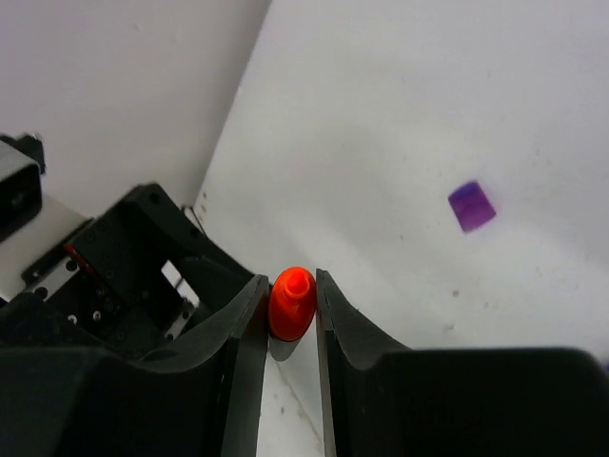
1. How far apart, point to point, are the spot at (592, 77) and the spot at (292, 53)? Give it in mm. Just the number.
379
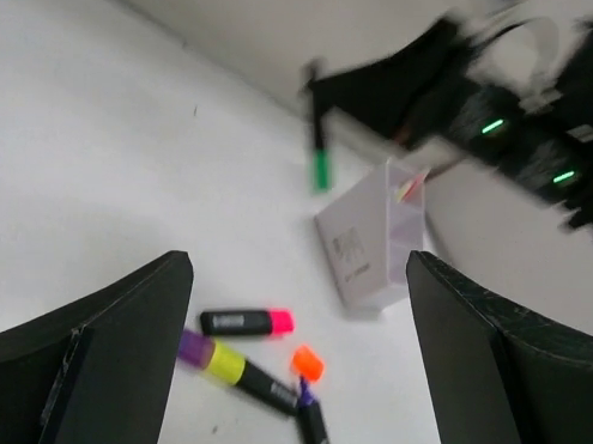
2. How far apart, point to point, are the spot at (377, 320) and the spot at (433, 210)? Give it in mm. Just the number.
467
